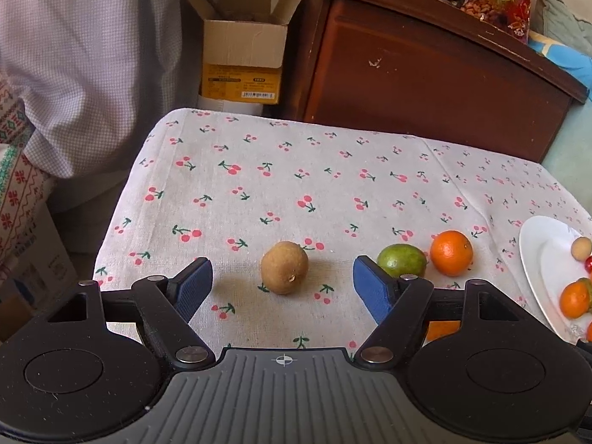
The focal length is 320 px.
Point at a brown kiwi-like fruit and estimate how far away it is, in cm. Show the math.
Pixel: (285, 261)
Edge pixels: (265, 286), (302, 249)
Size in the image = sqrt((302 - 265)^2 + (286 - 249)^2) = 52 px
True size ≈ 2.8 cm
Distance from the camera = focal length * true size / size in the image = 320 * 2.8 / 52 = 17.2 cm
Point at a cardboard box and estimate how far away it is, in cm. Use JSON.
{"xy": [243, 37], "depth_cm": 42.9}
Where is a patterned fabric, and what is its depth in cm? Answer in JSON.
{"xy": [217, 186], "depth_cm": 22.9}
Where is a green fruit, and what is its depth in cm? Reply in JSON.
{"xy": [398, 259], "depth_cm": 17.5}
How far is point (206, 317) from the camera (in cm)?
14.9
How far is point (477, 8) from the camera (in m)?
0.420
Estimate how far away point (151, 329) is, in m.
0.069
